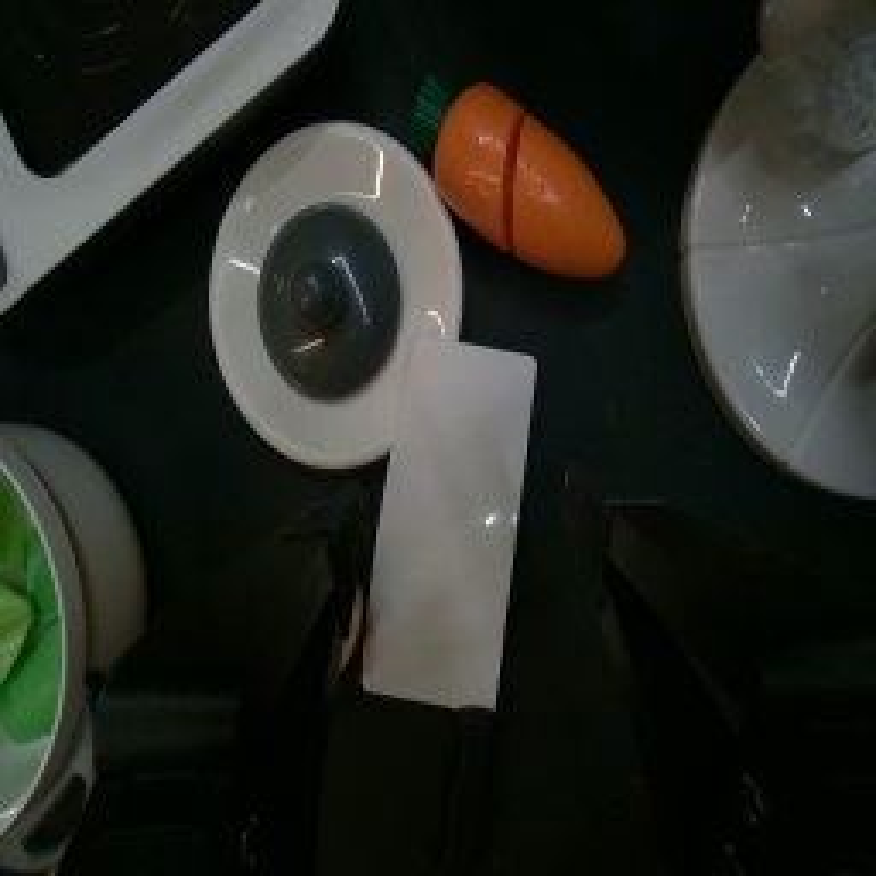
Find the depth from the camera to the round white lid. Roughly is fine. 203 mm
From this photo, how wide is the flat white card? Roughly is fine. 52 mm
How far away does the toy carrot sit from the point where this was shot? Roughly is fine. 186 mm
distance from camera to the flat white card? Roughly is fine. 210 mm
